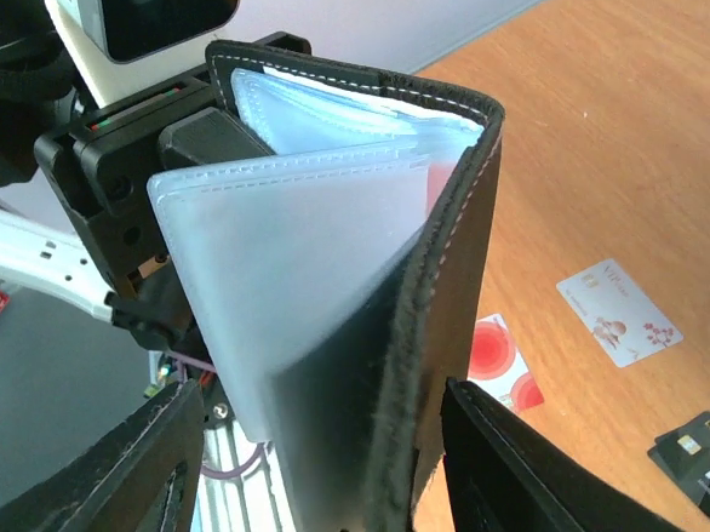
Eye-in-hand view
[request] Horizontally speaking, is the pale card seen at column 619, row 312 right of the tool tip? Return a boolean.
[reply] true
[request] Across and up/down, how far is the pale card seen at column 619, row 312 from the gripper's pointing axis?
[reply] right by 24.6 centimetres and down by 15.4 centimetres
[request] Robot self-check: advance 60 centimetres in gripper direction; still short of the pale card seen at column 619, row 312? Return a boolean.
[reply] false
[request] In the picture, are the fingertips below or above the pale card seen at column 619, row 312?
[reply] below
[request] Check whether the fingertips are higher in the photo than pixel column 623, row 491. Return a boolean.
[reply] true
